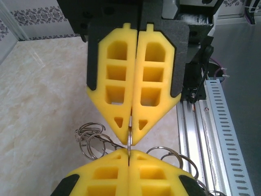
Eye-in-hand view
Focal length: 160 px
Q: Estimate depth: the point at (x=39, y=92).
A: 543 mm
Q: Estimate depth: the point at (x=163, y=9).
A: 85 mm
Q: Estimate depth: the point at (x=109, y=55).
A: 89 mm
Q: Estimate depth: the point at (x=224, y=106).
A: 414 mm
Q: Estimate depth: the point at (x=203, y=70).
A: 480 mm
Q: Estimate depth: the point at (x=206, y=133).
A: 383 mm
